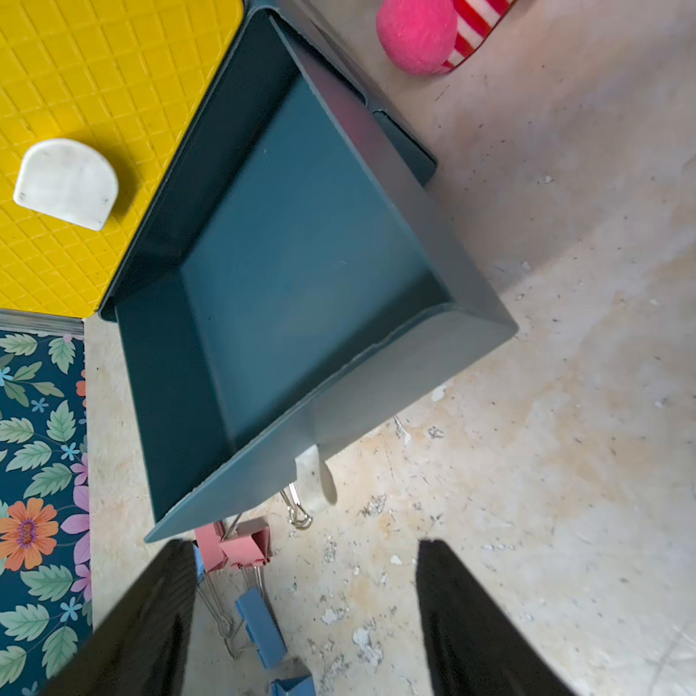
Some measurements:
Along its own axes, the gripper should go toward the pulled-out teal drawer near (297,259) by 0.2 centimeters to the left and 3.0 centimeters up.
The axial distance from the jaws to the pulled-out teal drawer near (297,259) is 14.4 centimeters.
